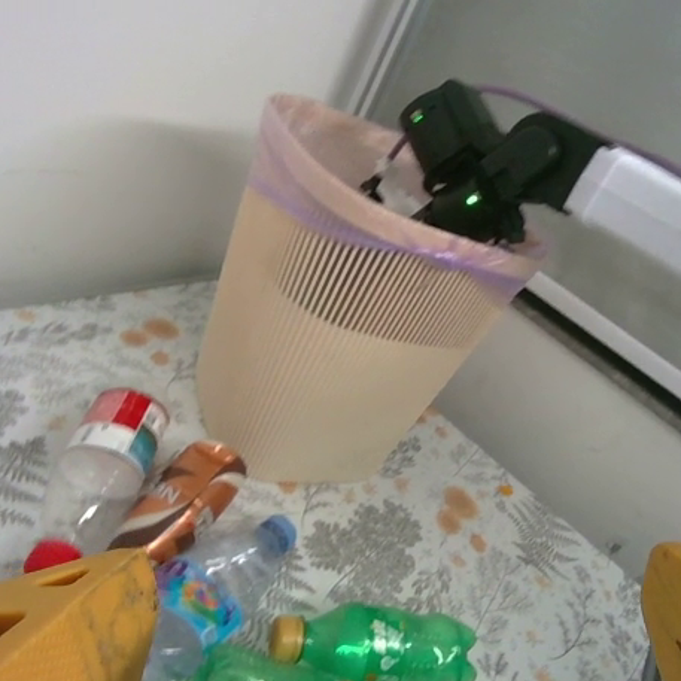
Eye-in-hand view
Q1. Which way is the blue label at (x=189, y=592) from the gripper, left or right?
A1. The answer is left.

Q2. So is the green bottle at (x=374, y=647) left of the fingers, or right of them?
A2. Left, no doubt.

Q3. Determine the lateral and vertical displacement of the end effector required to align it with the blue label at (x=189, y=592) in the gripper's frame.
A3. Move 13.6 cm left and 23.8 cm down.

